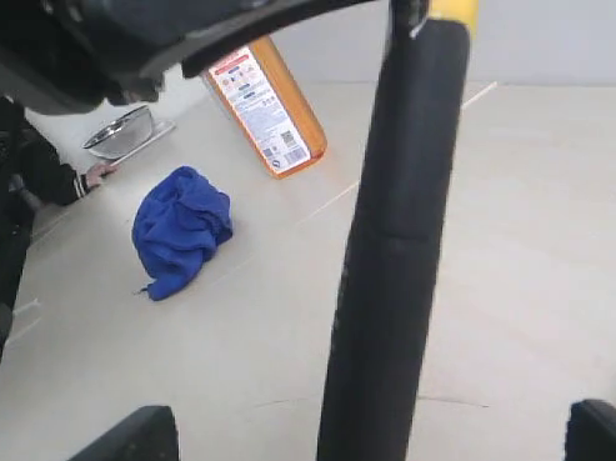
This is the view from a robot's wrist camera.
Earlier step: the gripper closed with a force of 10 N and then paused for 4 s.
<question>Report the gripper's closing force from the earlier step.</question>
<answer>The gripper closed with a force of 10 N.</answer>
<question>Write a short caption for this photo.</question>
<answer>Tabletop seen from a gripper camera</answer>
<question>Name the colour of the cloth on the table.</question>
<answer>Blue</answer>
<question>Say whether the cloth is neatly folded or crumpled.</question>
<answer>Crumpled</answer>
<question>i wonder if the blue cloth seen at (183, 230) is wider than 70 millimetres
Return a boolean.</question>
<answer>True</answer>
